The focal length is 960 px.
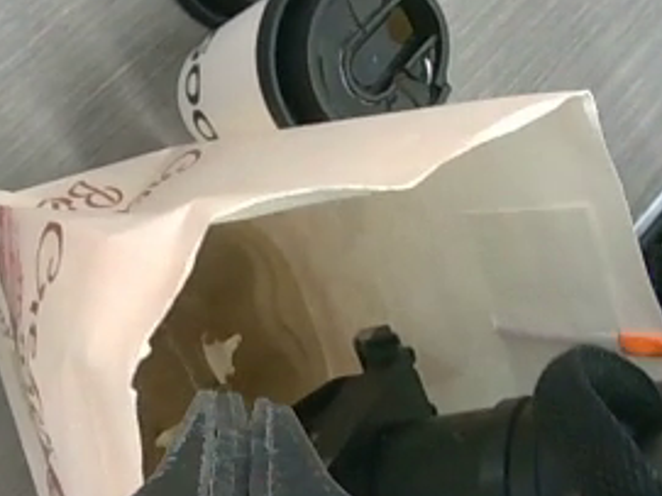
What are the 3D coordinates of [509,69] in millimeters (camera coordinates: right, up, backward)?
(106, 106, -588)

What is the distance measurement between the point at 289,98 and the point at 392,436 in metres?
0.164

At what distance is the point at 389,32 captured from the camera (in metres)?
0.391

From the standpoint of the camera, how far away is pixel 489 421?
241 millimetres

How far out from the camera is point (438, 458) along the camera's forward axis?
9.47 inches

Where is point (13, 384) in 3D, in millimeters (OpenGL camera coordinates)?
(-139, -60, -410)

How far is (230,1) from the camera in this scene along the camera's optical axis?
18.26 inches

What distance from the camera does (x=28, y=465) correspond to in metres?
0.425

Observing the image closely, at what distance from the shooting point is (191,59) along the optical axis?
0.458 metres

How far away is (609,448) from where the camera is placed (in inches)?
6.68

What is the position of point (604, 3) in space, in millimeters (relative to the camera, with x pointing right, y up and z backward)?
(174, 156, -634)

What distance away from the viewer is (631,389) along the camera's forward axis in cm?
21.6

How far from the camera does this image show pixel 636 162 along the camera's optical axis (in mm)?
652
